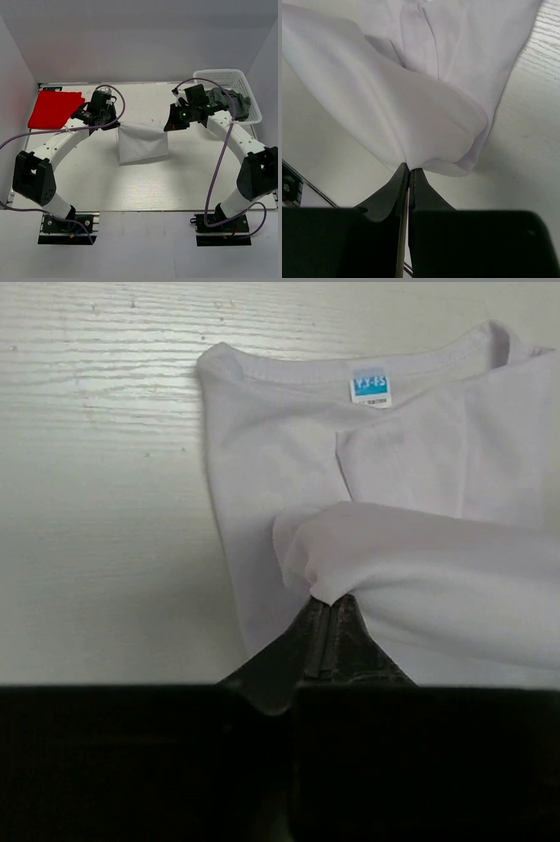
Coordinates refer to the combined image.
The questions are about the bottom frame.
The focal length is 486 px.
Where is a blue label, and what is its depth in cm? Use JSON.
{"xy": [371, 385], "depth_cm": 28.8}
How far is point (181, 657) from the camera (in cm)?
28.3
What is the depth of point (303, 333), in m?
0.271
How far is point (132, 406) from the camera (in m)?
0.248
